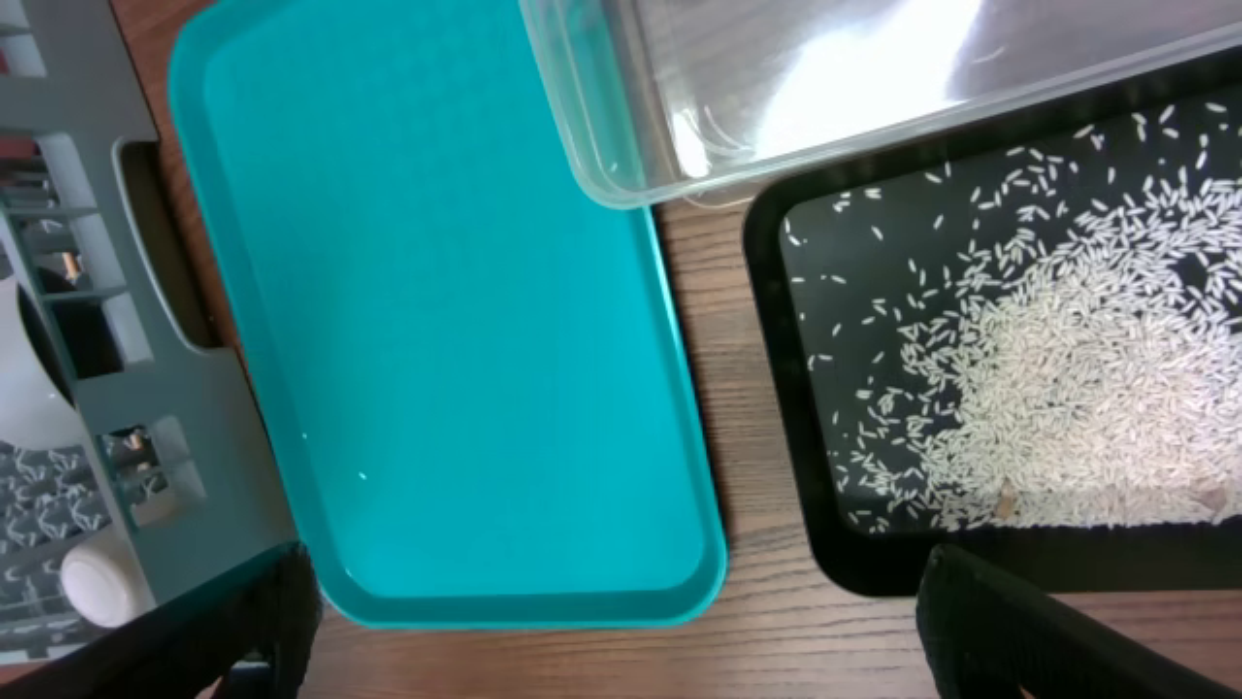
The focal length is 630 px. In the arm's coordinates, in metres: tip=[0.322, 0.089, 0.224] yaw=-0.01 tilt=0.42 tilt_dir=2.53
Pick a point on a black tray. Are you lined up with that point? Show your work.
Black tray: at (1175, 556)
Going straight down, the gripper lands at: (779, 332)
Error right in the picture ≈ 0.163 m
Error up in the picture ≈ -0.081 m
Picture right, in the arm's axes = (cos(yaw), sin(yaw)) = (cos(-0.01), sin(-0.01)) = (1.000, -0.010)
Picture up, in the arm's axes = (-sin(yaw), cos(yaw)) = (0.010, 1.000)
Move = error right × picture right + error up × picture up = 0.163 × (1.000, -0.010) + (-0.081) × (0.010, 1.000) = (0.162, -0.083) m
New position = tip + move = (0.322, 0.089) + (0.162, -0.083) = (0.484, 0.006) m
Length of the move = √(0.162² + (-0.083)²) = 0.182 m
Lined up (within 0.02 m)? 0.182 ≥ 0.02, so no
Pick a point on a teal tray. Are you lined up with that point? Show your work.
Teal tray: at (451, 299)
Going straight down, the gripper lands at: (779, 332)
Error right in the picture ≈ -0.191 m
Error up in the picture ≈ 0.006 m
Picture right, in the arm's axes = (cos(yaw), sin(yaw)) = (cos(-0.01), sin(-0.01)) = (1.000, -0.010)
Picture up, in the arm's axes = (-sin(yaw), cos(yaw)) = (0.010, 1.000)
Move = error right × picture right + error up × picture up = -0.191 × (1.000, -0.010) + 0.006 × (0.010, 1.000) = (-0.191, 0.008) m
New position = tip + move = (0.322, 0.089) + (-0.191, 0.008) = (0.131, 0.097) m
Length of the move = √((-0.191)² + 0.008²) = 0.191 m
Lined up (within 0.02 m)? 0.191 ≥ 0.02, so no
